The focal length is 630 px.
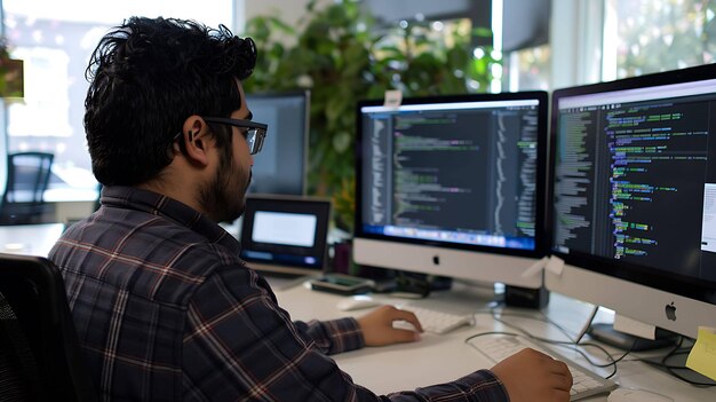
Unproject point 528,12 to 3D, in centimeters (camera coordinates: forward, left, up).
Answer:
(260, -70, 77)

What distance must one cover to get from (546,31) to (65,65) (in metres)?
1.95

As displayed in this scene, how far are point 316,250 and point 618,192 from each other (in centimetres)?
91

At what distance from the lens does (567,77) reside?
2.46m

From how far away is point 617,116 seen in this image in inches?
47.9

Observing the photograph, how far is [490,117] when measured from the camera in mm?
1523

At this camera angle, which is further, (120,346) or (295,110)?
(295,110)

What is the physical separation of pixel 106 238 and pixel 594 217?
3.03 ft

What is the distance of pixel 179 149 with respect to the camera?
0.89 meters

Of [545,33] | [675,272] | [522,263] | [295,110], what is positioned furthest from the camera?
[545,33]

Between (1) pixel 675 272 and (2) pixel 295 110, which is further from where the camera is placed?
(2) pixel 295 110

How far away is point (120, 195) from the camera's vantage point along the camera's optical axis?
35.1 inches

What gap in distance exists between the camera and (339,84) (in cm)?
248

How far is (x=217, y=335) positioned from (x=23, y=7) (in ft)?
7.79

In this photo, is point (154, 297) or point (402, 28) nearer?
point (154, 297)

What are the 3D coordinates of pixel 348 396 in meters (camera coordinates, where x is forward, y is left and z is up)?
(0.81, 0.01, -0.25)

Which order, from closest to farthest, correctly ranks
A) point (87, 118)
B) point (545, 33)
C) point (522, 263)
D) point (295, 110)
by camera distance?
point (87, 118) < point (522, 263) < point (295, 110) < point (545, 33)

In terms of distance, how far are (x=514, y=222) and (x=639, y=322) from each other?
1.31ft

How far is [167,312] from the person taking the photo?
74 cm

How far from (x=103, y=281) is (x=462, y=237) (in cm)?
98

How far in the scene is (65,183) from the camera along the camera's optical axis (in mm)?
2455

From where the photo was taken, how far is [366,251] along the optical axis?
1.77 metres

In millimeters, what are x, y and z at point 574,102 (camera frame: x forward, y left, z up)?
(1342, -460, 209)
